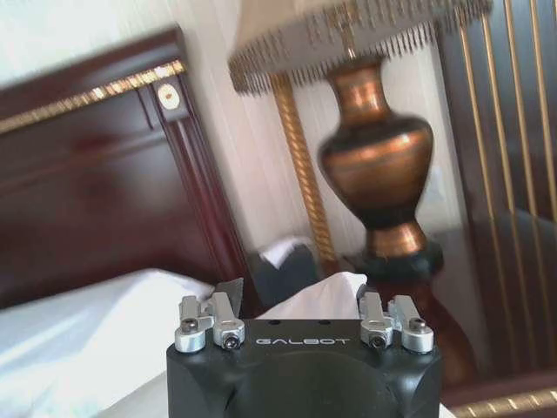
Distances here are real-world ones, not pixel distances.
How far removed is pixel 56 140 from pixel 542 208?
117.8cm

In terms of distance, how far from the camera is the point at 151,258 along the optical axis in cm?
86.4

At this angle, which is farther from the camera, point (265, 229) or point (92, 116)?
point (265, 229)

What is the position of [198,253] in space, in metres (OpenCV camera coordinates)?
(-0.192, 0.107, 0.867)

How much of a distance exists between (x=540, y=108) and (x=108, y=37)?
104.6 cm

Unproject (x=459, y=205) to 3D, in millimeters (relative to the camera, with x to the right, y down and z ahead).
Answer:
(509, -15, 937)

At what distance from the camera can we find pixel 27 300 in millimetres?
866

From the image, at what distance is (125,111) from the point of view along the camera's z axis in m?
0.751

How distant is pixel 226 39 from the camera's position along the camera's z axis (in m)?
0.814

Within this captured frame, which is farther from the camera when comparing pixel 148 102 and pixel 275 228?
pixel 275 228

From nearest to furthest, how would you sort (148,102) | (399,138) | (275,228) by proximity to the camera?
(399,138) < (148,102) < (275,228)

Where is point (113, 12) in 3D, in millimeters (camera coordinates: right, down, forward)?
(-385, -476, 808)

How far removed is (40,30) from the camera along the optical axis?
820 millimetres

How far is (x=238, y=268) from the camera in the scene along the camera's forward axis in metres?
0.889

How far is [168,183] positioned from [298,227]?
371 millimetres

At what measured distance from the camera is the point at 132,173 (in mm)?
798

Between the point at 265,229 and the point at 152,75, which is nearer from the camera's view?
the point at 152,75

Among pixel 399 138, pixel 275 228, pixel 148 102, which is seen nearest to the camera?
pixel 399 138

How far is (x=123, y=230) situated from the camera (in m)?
0.840

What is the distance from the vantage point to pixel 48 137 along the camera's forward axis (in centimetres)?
76.1

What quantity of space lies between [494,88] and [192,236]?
808 mm

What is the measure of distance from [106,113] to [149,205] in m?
0.226

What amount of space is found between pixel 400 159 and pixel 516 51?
0.477m
